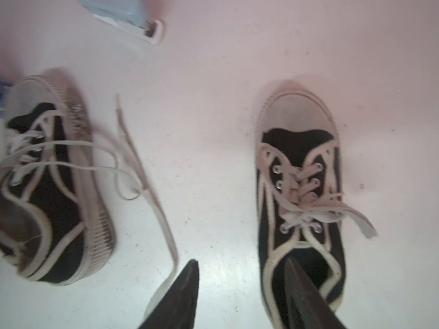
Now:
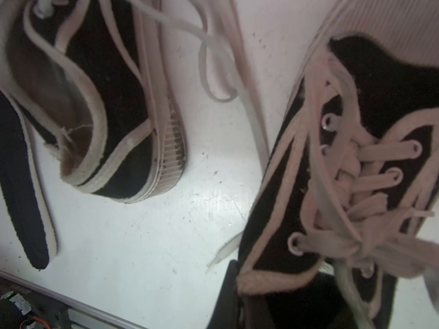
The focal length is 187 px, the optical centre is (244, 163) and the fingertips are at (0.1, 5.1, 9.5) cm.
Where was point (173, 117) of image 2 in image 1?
[102, 214]
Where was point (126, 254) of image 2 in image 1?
out of view
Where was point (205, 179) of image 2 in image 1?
[130, 252]
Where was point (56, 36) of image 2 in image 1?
[22, 193]
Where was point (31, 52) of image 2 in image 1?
[3, 203]
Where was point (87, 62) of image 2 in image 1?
[41, 202]
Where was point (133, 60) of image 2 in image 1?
[71, 191]
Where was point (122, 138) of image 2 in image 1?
[61, 238]
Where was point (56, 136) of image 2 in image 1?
[14, 248]
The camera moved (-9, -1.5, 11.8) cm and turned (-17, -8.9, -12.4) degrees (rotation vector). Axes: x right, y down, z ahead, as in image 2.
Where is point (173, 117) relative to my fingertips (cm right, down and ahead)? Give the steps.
In image 1: (102, 214)
Lens distortion: small
Corrected for the turn = (102, 214) rotated by (17, 8.9, 12.4) degrees = (144, 130)
Parallax in x = 144 - 173 = -29 px
Pixels from centre = 144 - 244 = -100 px
Depth = (focal length × move right - pixels from centre × move ahead) / parallax = (187 × (-9) - (-100) × 11.8) / (-29) = (-1683 - (-1180)) / (-29) = -503 / (-29) = 17.3 cm
Right of the camera ≈ -6.5 cm
Down from the camera ≈ -4.0 cm
From the fingertips = (right, down, depth) - fingertips = (-6.5, -4.0, 17.3) - (0.1, 5.1, 9.5) = (-6.6, -9.1, 7.8) cm
Is that point where the fingertips would close? no
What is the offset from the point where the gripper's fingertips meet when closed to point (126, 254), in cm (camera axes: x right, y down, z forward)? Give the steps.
In image 1: out of view, so can't triangulate
Depth ≈ 23.6 cm
Right of the camera ≈ -15.0 cm
Down from the camera ≈ 10.7 cm
From the fingertips = (right, down, depth) - fingertips = (-15.0, 10.7, 23.6) - (0.1, 5.1, 9.5) = (-15.1, 5.6, 14.1) cm
Is that point where the fingertips would close? no
